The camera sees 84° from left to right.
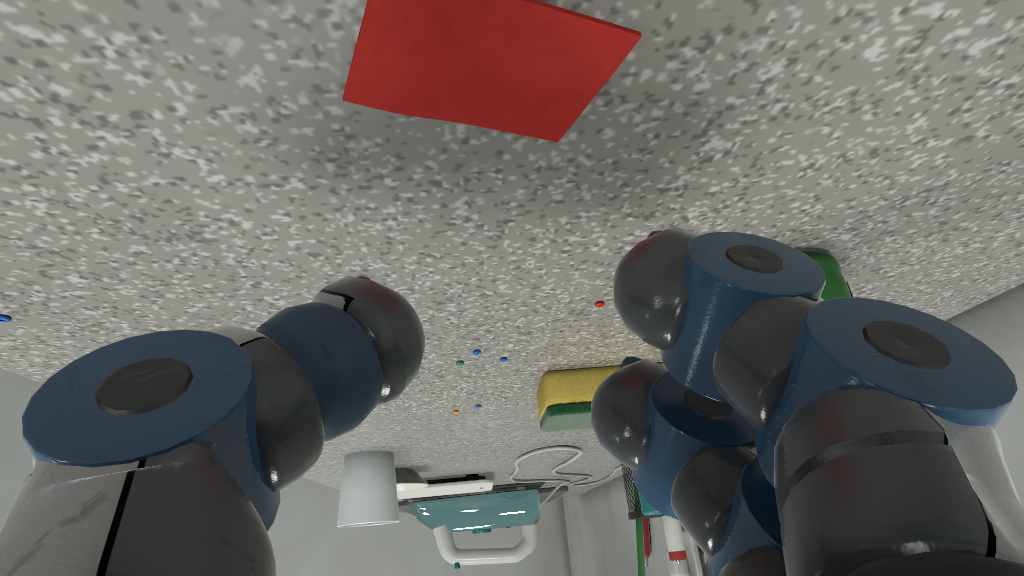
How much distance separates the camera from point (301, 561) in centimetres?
205.7

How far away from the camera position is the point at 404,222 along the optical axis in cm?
20.0

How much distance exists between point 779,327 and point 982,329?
0.376m

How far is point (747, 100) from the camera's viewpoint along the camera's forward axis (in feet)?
0.518

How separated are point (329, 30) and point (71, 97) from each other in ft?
0.217

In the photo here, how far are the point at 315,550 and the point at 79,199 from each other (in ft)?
7.283

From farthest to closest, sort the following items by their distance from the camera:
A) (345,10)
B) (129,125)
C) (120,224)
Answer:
(120,224), (129,125), (345,10)

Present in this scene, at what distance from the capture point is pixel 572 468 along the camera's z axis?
3.351 feet

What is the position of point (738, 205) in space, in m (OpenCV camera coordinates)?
(0.084, -0.031, 0.211)

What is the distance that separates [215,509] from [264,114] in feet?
0.368

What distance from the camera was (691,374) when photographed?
0.308 ft

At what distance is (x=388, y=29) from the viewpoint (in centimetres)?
12.3

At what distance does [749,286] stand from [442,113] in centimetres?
9.6

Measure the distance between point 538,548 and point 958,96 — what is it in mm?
2199

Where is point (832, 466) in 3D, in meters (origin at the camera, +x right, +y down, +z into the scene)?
(0.033, 0.018, 0.059)

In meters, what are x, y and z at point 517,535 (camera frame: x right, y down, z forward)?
(0.021, 0.924, 2.126)

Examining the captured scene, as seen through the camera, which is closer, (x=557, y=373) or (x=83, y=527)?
(x=83, y=527)

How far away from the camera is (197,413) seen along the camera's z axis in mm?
72

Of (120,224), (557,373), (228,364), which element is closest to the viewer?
(228,364)

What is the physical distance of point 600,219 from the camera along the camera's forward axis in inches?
8.31

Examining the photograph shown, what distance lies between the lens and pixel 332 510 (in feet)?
6.991

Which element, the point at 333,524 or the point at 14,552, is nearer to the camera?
the point at 14,552

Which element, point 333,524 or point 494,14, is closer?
point 494,14
